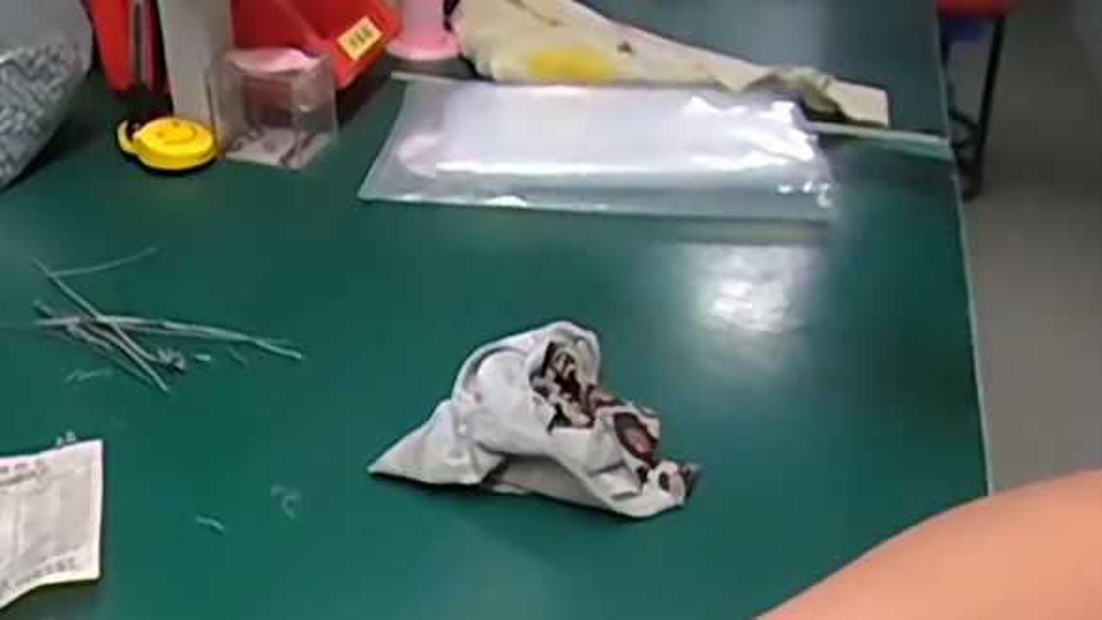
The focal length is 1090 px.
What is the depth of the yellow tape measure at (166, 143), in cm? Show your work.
Endpoints: (122, 149), (214, 138)
True size ≈ 5.5 cm
Apparent size = √((214 − 122)² + (149 − 138)²) = 93 px
Depth = focal length × true size / apparent size = 1090 × 5.5 / 93 = 64.5 cm
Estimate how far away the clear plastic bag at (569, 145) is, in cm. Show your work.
Endpoints: (382, 145), (830, 169)
True size ≈ 27.8 cm
Apparent size = √((830 − 382)² + (169 − 145)²) = 449 px
Depth = focal length × true size / apparent size = 1090 × 27.8 / 449 = 67.5 cm
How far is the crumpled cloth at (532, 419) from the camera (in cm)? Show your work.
Endpoints: (384, 452), (686, 499)
True size ≈ 11.8 cm
Apparent size = √((686 − 384)² + (499 − 452)²) = 306 px
Depth = focal length × true size / apparent size = 1090 × 11.8 / 306 = 42.0 cm
